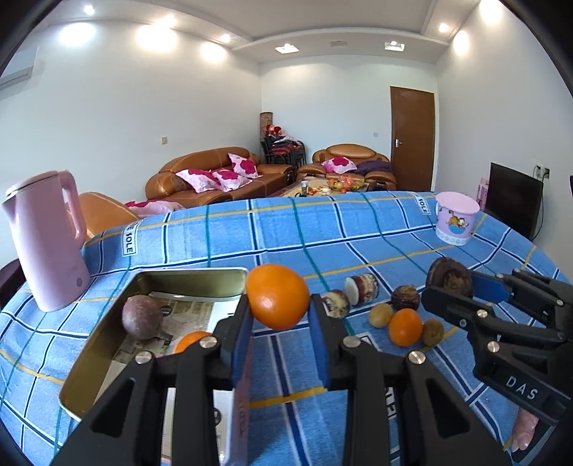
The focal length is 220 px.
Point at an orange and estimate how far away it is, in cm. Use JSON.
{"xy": [277, 296], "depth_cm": 10.5}
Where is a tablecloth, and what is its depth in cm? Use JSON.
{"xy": [358, 229], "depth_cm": 38.7}
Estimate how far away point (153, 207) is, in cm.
122.9
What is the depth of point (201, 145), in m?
2.765
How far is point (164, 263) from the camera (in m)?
0.331
